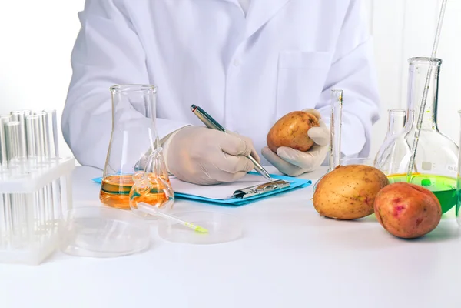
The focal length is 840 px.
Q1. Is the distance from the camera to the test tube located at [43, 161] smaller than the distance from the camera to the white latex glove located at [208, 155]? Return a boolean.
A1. True

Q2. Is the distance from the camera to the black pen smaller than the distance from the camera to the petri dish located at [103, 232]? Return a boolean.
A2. False

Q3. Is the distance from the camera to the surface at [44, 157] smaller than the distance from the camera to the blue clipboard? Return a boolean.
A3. True

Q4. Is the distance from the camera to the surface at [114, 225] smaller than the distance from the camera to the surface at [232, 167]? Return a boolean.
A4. True

